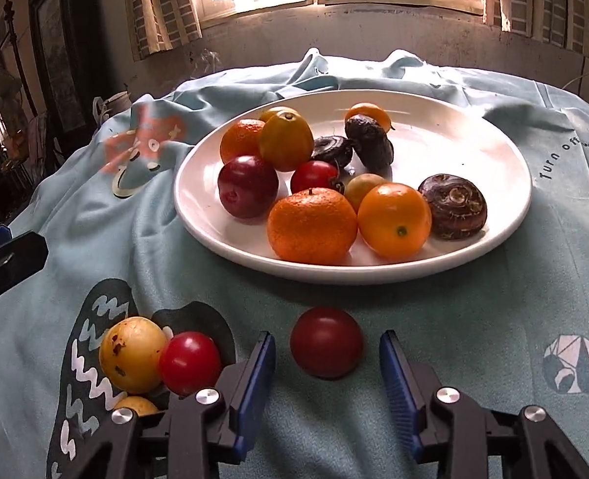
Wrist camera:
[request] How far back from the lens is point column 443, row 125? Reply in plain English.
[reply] The picture puts point column 443, row 125 at a depth of 24.4 cm.
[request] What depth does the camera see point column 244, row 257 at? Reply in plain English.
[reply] Point column 244, row 257 sits 13.0 cm from the camera.
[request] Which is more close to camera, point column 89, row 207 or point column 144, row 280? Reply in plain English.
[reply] Measured from the camera, the closer of point column 89, row 207 and point column 144, row 280 is point column 144, row 280.
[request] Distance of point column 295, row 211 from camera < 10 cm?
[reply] no
